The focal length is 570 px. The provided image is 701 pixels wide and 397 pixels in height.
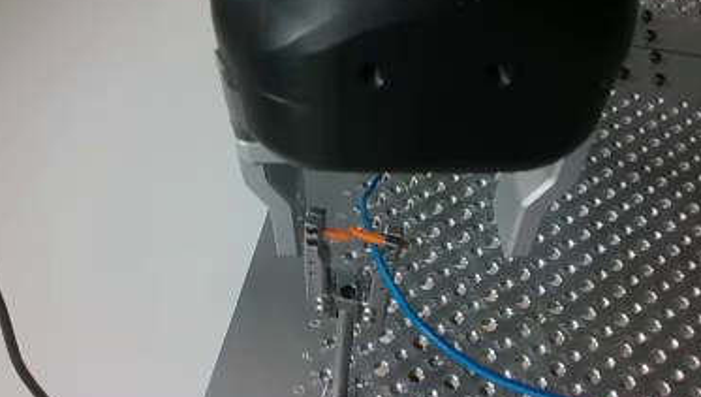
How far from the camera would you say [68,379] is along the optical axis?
320 mm

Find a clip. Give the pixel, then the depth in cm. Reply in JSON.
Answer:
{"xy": [341, 301], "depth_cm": 21.3}

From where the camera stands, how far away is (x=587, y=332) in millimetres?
342

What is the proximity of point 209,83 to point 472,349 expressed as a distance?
0.963 ft

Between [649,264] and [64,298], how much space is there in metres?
0.372

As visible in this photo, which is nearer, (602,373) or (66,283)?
(602,373)

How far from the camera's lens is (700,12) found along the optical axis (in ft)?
1.798

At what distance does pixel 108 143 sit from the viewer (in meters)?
0.426

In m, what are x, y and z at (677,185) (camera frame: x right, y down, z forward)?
(0.239, -0.010, 0.415)

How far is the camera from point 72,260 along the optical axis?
0.366 metres

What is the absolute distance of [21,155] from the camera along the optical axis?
0.417 meters

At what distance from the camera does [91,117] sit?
0.442 meters

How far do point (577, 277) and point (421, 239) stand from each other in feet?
0.337

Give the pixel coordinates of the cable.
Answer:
(405, 305)

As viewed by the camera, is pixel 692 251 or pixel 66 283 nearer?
pixel 66 283

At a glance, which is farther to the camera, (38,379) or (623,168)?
(623,168)

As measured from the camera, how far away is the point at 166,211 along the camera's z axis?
391mm

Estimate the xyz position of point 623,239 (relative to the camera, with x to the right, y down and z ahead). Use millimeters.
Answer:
(185, 28, 384)

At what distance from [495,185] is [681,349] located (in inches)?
6.08

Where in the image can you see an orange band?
(346, 236)
